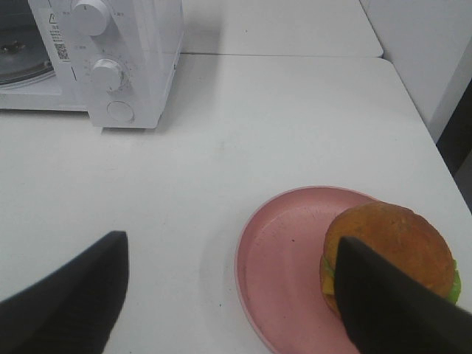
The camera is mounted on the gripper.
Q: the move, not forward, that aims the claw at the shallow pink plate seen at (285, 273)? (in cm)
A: Right by 5.2 cm; down by 15.9 cm
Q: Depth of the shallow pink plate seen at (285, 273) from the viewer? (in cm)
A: 36.4 cm
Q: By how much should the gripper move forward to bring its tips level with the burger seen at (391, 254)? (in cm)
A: 14.2 cm
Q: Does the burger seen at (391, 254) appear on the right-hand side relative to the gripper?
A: Yes
